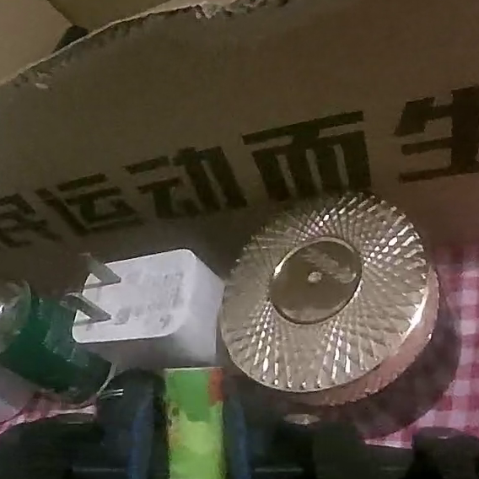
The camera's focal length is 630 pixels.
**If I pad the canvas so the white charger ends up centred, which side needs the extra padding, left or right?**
left

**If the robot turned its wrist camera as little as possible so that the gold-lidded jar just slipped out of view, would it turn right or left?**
left

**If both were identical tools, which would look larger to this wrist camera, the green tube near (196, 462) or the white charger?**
the green tube

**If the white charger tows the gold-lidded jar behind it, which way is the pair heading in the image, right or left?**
left

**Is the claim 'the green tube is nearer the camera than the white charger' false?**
no

